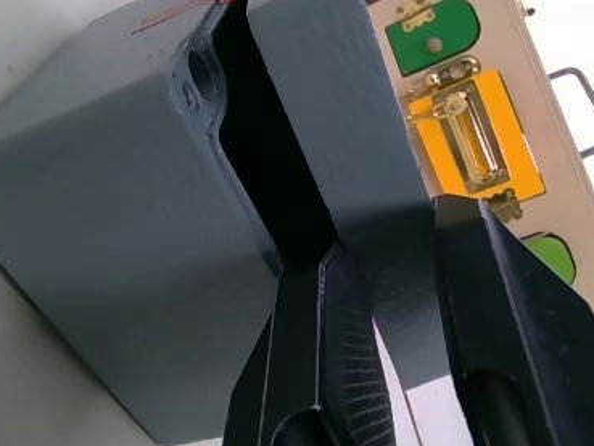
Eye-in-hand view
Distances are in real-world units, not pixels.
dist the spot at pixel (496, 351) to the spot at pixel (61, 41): 12.6 centimetres
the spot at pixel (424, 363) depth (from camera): 10.8 centimetres
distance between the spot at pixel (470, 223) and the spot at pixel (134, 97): 4.9 centimetres
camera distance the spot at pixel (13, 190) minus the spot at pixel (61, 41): -5.3 centimetres
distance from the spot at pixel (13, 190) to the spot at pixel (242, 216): 3.4 centimetres
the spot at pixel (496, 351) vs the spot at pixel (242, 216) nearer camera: the spot at pixel (496, 351)
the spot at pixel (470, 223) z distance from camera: 8.1 centimetres
